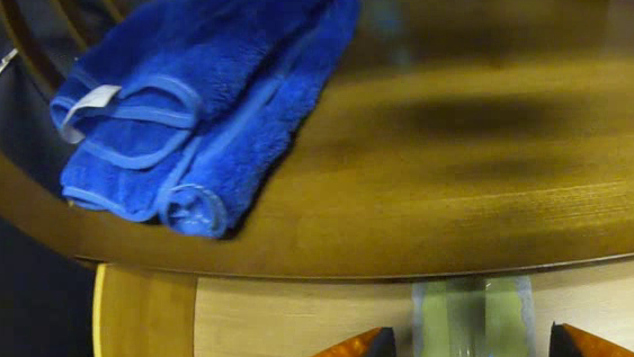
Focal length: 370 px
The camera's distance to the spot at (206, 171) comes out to 6.0 in.
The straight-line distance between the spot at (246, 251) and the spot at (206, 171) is 1.6 in.
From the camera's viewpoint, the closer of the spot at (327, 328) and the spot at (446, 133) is the spot at (446, 133).
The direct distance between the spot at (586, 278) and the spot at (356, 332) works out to 6.0 in.
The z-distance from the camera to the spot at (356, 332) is 8.8 in.
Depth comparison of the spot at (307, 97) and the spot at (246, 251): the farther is the spot at (307, 97).
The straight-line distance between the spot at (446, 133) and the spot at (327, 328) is 6.9 in.
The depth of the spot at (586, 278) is 6.6 in.
